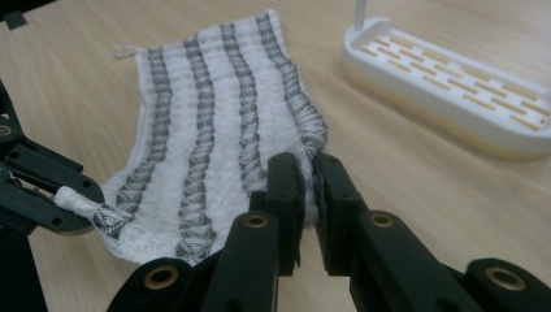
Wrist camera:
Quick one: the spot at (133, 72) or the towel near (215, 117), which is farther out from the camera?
The spot at (133, 72).

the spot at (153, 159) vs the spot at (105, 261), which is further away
The spot at (153, 159).

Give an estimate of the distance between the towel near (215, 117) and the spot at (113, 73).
0.135 m.

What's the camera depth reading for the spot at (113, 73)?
0.275 m.

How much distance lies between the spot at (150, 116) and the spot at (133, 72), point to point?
0.077 m.

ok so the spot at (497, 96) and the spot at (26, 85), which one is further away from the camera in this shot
The spot at (26, 85).

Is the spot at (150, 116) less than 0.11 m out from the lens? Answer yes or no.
No.

